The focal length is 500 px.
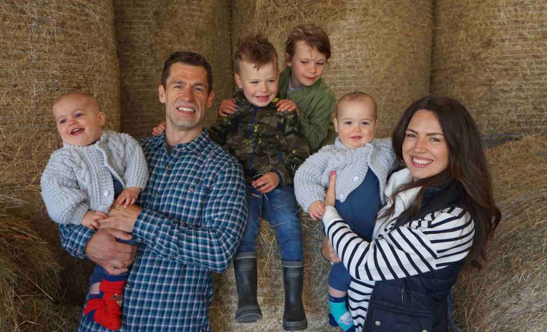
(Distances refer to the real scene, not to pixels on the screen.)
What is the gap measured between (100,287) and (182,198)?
1.60 feet

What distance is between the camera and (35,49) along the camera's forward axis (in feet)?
8.09

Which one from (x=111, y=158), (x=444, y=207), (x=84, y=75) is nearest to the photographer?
(x=444, y=207)

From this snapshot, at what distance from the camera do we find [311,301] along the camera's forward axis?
7.97ft

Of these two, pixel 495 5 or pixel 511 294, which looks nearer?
pixel 511 294

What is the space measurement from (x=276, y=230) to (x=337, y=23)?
1.90 metres

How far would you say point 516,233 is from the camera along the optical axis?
7.15ft

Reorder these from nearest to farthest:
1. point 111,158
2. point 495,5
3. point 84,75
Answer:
point 111,158 < point 84,75 < point 495,5

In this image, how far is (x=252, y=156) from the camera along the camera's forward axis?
8.20 feet

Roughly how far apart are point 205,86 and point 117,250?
84cm

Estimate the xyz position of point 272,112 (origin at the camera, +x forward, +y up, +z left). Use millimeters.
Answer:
(2559, 273, 4)

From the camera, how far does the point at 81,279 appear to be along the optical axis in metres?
2.73

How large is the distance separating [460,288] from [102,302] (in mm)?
1575

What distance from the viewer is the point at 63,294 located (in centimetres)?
267

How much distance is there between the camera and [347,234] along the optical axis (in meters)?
1.92

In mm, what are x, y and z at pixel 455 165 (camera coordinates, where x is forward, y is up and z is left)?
(1897, 1, -685)

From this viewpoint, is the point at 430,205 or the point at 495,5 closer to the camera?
the point at 430,205

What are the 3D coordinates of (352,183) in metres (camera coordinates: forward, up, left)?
(2.15, -0.08, -0.34)

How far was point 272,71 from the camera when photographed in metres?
2.51

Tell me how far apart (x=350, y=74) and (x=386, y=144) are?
1.48 m

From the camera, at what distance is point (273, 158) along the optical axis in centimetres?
250

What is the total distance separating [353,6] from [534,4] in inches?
47.9
